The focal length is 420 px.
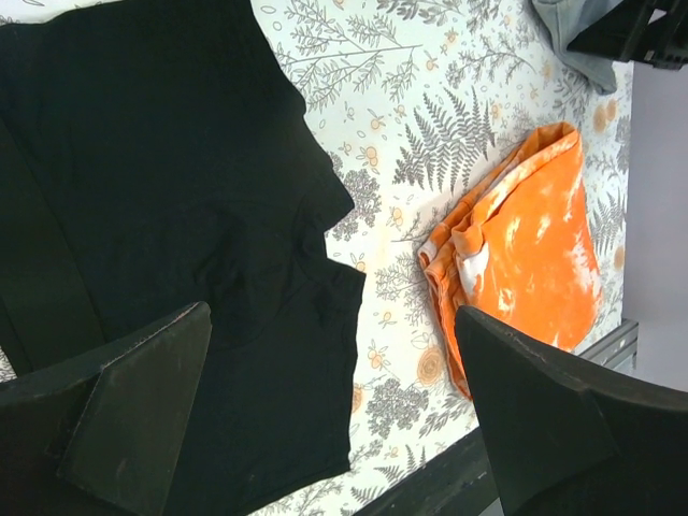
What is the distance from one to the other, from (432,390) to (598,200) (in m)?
0.41

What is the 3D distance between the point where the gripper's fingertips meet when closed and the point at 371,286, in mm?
223

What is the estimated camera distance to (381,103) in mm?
352

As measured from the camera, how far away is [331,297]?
33.5 cm

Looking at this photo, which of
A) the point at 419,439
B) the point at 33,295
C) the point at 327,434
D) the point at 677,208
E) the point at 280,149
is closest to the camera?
the point at 33,295

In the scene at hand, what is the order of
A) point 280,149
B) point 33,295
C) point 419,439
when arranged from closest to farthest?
point 33,295
point 280,149
point 419,439

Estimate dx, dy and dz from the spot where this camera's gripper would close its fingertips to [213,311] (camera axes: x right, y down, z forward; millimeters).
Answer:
(-80, 15, 132)

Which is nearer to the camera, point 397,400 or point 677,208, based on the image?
point 397,400

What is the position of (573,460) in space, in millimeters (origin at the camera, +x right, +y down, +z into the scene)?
(44, 36, 76)

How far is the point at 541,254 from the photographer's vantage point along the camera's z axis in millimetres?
475

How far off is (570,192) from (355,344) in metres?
0.30

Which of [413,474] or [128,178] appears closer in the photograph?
[128,178]

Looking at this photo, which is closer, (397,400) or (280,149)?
(280,149)

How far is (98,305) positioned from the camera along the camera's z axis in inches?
9.42

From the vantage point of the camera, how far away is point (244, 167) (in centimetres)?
28.1

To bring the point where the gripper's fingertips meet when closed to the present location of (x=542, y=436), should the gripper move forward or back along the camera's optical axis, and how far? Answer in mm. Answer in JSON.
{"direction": "back", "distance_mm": 62}

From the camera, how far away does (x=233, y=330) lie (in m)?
0.28

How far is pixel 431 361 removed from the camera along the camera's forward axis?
432 millimetres

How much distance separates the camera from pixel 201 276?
0.27m

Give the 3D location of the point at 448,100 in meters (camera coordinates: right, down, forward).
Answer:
(0.108, -0.154, 0.401)

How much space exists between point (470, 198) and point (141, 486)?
0.39 meters

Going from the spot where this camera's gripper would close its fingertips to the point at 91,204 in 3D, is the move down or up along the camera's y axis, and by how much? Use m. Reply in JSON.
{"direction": "up", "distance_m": 0.050}

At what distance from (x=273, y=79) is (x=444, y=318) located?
0.865 feet

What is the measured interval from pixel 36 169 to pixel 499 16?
442 millimetres

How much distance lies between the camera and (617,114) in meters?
0.62

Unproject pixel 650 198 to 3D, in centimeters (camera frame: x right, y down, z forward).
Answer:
(52.3, -10.5, 69.0)

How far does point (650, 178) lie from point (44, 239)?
824 millimetres
